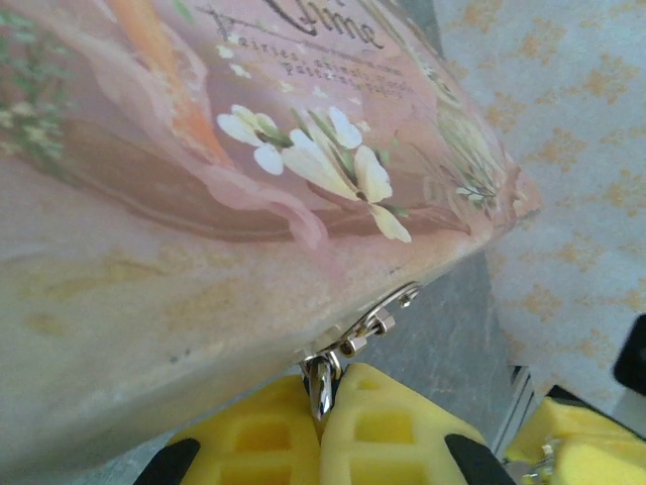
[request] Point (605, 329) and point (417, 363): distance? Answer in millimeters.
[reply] 359 millimeters.
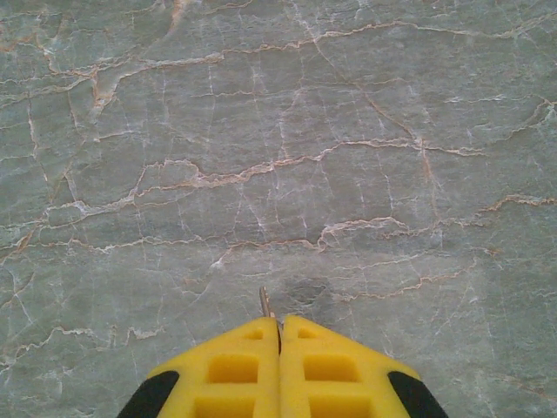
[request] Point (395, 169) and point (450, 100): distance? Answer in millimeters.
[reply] 48 millimeters.
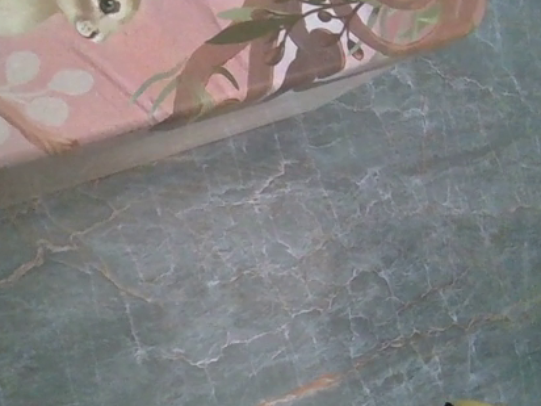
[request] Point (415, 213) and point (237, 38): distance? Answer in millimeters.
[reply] 160 millimeters.
